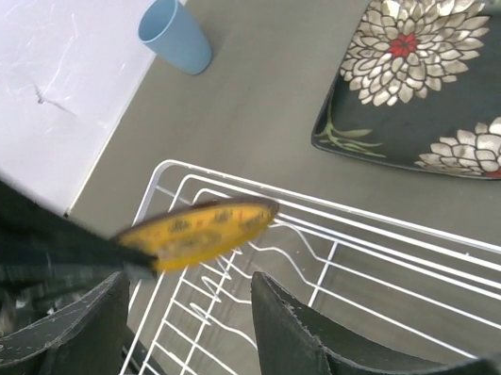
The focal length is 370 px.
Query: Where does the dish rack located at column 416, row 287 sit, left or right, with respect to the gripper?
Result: right
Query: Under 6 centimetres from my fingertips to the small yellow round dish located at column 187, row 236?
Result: no
